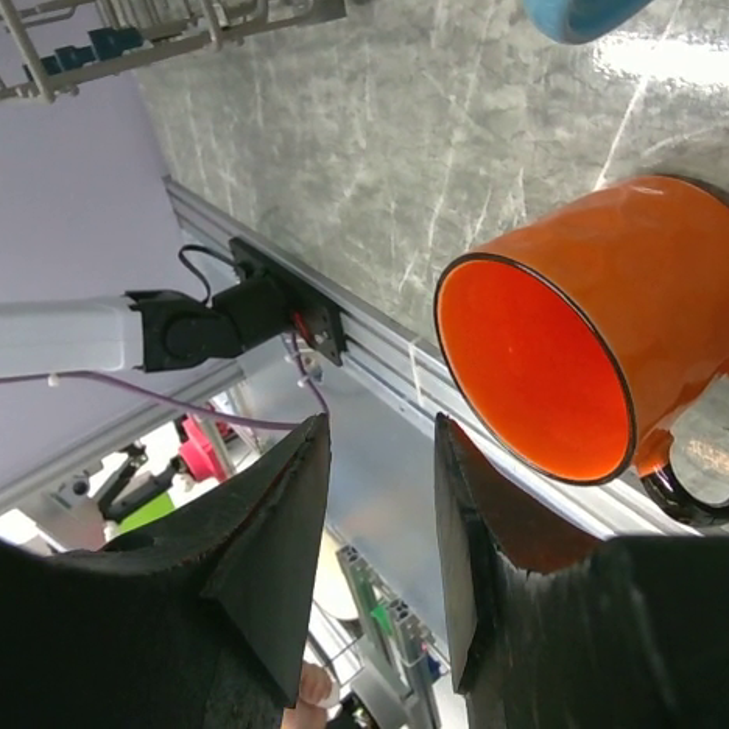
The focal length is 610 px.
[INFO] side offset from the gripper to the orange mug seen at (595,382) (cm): 8 to the right
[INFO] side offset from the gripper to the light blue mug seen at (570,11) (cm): 4 to the right
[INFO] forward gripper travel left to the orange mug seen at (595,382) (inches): 3
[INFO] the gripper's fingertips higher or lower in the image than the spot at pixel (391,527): higher
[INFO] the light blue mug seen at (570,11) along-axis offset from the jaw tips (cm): 6
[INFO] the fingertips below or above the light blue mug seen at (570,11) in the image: below
